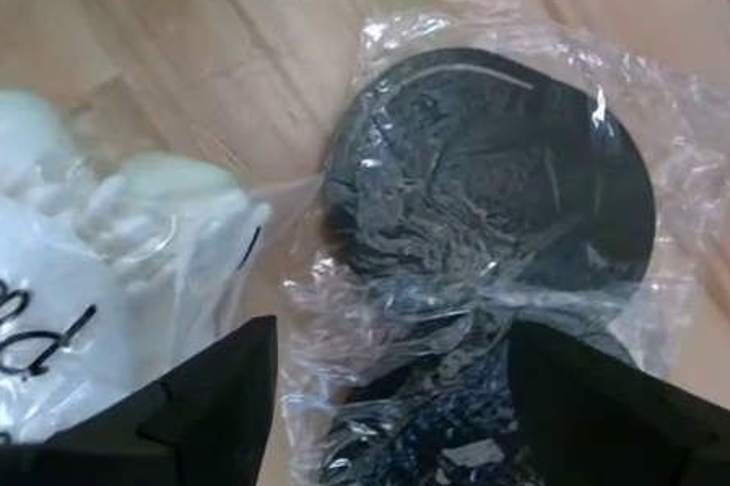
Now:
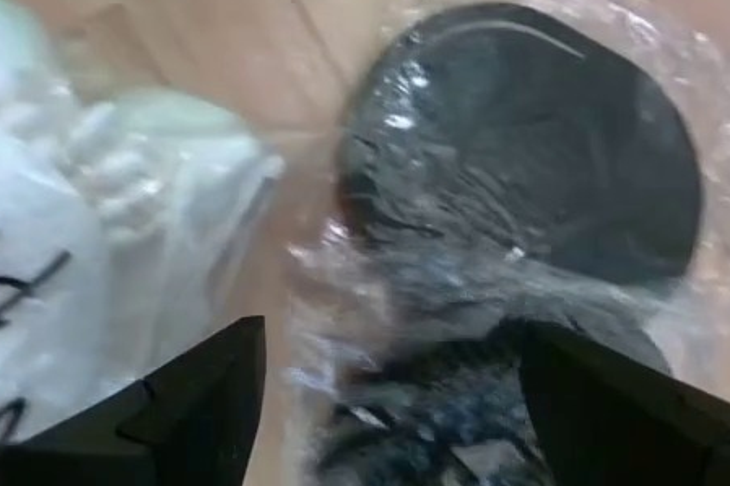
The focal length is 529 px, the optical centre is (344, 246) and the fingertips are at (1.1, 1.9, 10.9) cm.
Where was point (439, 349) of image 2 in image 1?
[423, 363]
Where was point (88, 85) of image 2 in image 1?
[99, 160]
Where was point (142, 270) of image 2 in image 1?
[155, 314]
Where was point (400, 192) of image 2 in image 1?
[378, 225]
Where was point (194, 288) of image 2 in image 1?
[201, 325]
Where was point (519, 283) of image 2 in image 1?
[489, 298]
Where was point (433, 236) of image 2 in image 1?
[411, 261]
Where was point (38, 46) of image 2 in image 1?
[56, 133]
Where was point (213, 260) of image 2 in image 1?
[216, 301]
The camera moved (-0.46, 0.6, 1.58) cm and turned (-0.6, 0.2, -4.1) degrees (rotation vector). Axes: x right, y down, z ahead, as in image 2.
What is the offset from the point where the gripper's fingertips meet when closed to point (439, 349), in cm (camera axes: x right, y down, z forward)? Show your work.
Same point in image 1: (423, 363)
Lens distortion: small
Corrected for the turn = (423, 363) rotated by (0.6, -0.2, 4.1) degrees = (413, 362)
Disparity in x = 413 - 439 = -26 px
Pixels from centre = 413 - 344 = 69 px
Depth = (focal length · move right - pixels from centre · move ahead) / disparity = (529 · (-0.46) - 69 · 1.58) / (-26) = (-243.34 - 109.02) / (-26) = -352.36 / (-26) = 13.6 cm
Right of the camera = (x - centre x) · depth / focal length = (439 - 344) · 13.6 / 529 = 2.4 cm
Down from the camera = (y - centre y) · depth / focal length = (349 - 246) · 13.6 / 529 = 2.6 cm
Offset = (right, down, depth) - fingertips = (2.4, 2.6, 13.6) - (1.1, 1.9, 10.9) = (1.3, 0.7, 2.7) cm
If I closed now, would that point be between the fingertips? no
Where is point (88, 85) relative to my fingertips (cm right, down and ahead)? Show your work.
Same point in image 1: (99, 160)
Lens distortion: small
Corrected for the turn = (99, 160) rotated by (0.6, -0.2, 4.1) degrees = (103, 137)
Disparity in y = 137 - 85 = 52 px
Pixels from centre = 137 - 246 = -109 px
Depth = (focal length · move down - pixels from centre · move ahead) / disparity = (529 · 0.6 - (-109) · 1.58) / 52 = (317.4 - (-172.22)) / 52 = 489.62 / 52 = 9.4 cm
Right of the camera = (x - centre x) · depth / focal length = (88 - 344) · 9.4 / 529 = -4.5 cm
Down from the camera = (y - centre y) · depth / focal length = (85 - 246) · 9.4 / 529 = -2.9 cm
Offset = (right, down, depth) - fingertips = (-4.5, -2.9, 9.4) - (1.1, 1.9, 10.9) = (-5.6, -4.8, -1.5) cm
If I closed now, would that point be between the fingertips? no
